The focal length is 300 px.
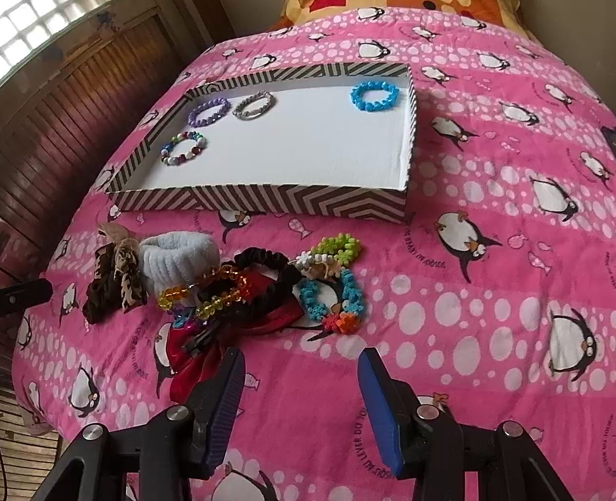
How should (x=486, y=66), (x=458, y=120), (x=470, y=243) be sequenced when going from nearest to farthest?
(x=470, y=243)
(x=458, y=120)
(x=486, y=66)

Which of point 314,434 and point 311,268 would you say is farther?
point 311,268

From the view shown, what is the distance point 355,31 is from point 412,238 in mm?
441

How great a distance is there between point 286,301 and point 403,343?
80 mm

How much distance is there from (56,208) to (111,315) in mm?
388

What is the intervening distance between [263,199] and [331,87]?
222 mm

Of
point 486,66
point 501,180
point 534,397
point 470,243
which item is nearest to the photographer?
point 534,397

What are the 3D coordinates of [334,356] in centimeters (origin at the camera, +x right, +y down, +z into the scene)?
(1.7, 6.5, 17.5)

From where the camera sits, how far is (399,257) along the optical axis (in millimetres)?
202

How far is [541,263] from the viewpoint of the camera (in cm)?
17.2

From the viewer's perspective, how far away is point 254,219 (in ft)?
0.83

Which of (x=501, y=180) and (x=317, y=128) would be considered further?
(x=317, y=128)

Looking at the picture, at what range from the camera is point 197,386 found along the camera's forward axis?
0.285 feet

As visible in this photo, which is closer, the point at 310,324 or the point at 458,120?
the point at 310,324

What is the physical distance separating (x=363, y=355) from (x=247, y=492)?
0.398 feet

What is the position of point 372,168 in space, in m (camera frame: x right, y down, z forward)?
(0.058, -0.074, 0.254)

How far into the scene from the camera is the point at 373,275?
0.657 feet

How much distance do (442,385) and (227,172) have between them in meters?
0.27

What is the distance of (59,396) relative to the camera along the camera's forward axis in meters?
0.20

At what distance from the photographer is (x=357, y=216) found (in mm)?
222

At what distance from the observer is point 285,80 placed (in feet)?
1.18

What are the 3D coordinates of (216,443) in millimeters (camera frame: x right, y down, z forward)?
(-25, 53, 67)

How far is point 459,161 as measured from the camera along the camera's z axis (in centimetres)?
24.1
